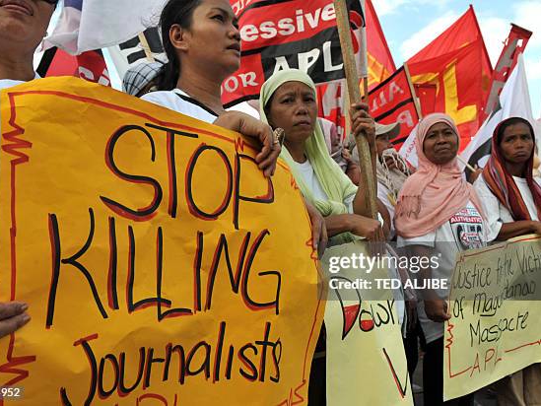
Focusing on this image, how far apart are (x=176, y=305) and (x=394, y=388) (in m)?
0.98

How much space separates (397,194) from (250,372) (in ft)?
7.57

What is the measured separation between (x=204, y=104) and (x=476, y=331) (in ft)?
5.83

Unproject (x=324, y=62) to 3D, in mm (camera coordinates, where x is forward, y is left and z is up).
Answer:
(3654, -368, 954)

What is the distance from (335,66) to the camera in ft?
12.0

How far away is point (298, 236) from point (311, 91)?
2.92 ft

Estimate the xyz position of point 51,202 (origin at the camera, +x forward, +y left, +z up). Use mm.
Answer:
(1017, 416, 1)

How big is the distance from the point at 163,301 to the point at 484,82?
8.56m

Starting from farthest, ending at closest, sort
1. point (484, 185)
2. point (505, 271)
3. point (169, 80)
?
point (484, 185), point (505, 271), point (169, 80)

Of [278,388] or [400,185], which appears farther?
[400,185]

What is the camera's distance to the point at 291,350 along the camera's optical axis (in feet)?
4.61

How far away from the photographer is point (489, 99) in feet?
23.5

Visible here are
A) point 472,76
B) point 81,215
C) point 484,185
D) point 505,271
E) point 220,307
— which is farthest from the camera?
point 472,76

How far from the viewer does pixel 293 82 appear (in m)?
2.15

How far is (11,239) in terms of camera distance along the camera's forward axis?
96 centimetres

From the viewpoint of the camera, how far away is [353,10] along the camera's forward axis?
156 inches

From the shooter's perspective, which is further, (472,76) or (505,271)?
(472,76)

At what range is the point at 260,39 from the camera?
12.5 feet

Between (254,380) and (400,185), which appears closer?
(254,380)

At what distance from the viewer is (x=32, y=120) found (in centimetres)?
103

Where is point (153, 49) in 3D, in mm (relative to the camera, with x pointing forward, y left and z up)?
(3899, 854, 1115)

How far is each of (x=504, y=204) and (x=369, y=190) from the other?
5.25ft

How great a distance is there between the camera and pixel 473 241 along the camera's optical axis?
2.79 meters
